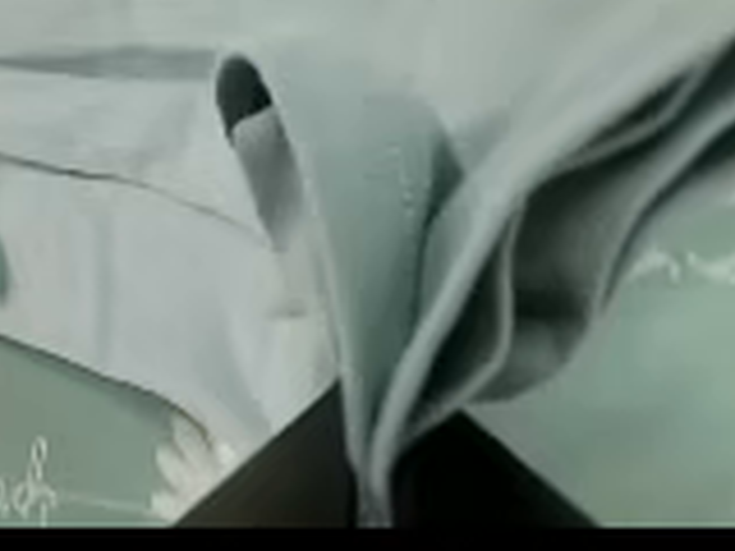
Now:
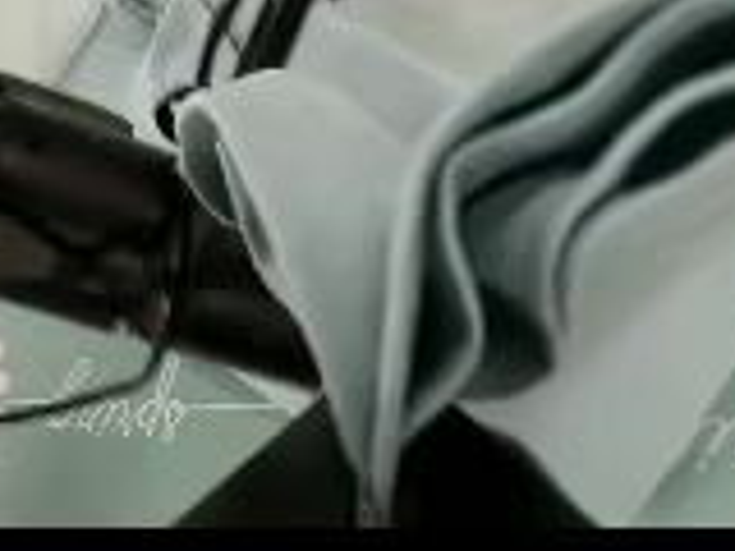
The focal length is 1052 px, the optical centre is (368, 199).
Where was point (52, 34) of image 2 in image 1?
out of view
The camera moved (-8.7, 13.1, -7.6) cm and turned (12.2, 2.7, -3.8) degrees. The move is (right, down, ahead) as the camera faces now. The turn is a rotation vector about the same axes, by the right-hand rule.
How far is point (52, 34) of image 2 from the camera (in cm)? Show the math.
Match in image 1: out of view, so can't triangulate
Estimated depth ≈ 61.0 cm
